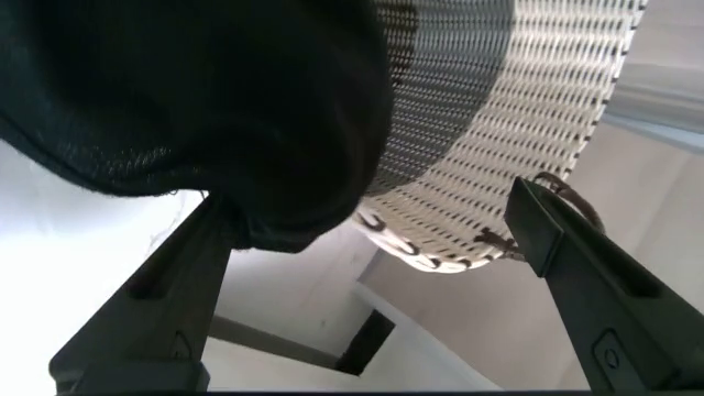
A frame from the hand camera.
How far off is the spot at (602, 55) from whoever took this picture?
a. 17.9 inches
b. 37.4 inches
c. 78.2 inches
d. 163.2 inches
Answer: a
From the spot at (602, 55), how far is the spot at (609, 158)?
a. 23.8 inches
b. 106.3 inches
c. 50.3 inches
d. 224.7 inches
Answer: a
Nearer to camera: the spot at (609, 158), or the spot at (45, 261)?
a. the spot at (609, 158)
b. the spot at (45, 261)
Answer: b
From this vantage point, how far off is the spot at (127, 217)?
a. 21.2 inches
b. 33.5 inches
Answer: a
Tell me if the spot at (499, 327) is beyond 18 inches from the camera.
a. No
b. Yes
Answer: b
